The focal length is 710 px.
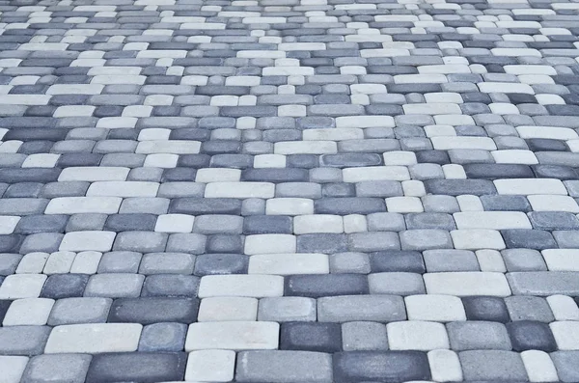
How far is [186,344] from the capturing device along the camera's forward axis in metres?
2.67

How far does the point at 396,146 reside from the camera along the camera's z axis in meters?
4.05

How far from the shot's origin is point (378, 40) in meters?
5.57

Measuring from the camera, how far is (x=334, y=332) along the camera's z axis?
2719 mm

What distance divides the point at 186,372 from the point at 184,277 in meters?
0.57

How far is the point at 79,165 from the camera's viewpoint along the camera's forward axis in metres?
3.89

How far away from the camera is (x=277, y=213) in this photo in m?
3.46

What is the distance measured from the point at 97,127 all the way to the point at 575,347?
9.67 ft

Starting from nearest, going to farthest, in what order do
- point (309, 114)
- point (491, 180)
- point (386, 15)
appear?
point (491, 180) → point (309, 114) → point (386, 15)

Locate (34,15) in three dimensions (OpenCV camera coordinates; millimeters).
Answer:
(-2218, -1526, 6141)

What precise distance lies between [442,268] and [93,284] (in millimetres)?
1497

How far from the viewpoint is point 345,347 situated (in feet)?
8.70

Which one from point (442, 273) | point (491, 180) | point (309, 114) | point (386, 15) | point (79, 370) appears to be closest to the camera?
point (79, 370)

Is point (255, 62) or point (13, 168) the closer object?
point (13, 168)

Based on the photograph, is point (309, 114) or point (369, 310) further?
point (309, 114)

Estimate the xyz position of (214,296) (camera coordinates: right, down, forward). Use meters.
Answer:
(-0.31, 0.43, 2.91)

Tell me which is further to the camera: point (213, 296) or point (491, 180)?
point (491, 180)

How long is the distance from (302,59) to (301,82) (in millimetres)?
436

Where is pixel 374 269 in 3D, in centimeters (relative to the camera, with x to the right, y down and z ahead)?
(37, 34, 306)

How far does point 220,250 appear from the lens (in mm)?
3199

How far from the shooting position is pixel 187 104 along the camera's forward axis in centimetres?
457

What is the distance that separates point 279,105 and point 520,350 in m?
2.42

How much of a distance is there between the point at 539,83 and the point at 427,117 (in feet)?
3.27
